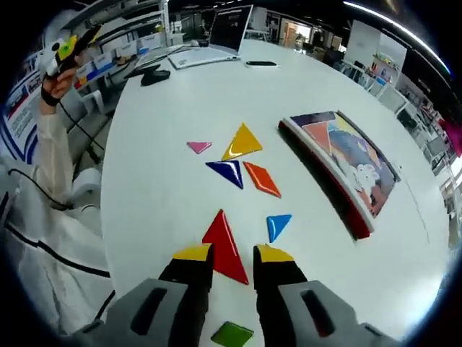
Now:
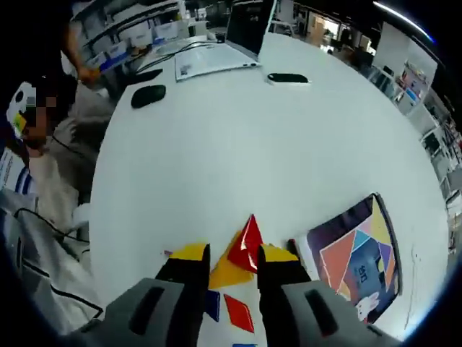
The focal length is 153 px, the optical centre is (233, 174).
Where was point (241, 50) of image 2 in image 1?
[223, 49]
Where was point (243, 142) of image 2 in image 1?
[235, 91]
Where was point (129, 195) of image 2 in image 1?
[151, 124]
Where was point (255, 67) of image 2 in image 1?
[236, 59]
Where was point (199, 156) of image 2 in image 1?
[206, 98]
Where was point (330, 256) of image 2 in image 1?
[312, 133]
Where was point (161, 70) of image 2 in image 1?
[159, 65]
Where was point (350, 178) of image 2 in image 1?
[314, 108]
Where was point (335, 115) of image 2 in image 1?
[298, 81]
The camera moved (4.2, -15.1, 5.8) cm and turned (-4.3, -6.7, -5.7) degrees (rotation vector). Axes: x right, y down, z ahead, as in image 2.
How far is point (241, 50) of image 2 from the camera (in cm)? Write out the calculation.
Same point in image 1: (223, 49)
Lens distortion: too large to triangulate
Depth by eye ≈ 40.5 cm
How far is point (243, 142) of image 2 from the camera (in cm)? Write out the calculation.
Same point in image 1: (235, 91)
Lens distortion: too large to triangulate
Depth by eye ≈ 22.1 cm
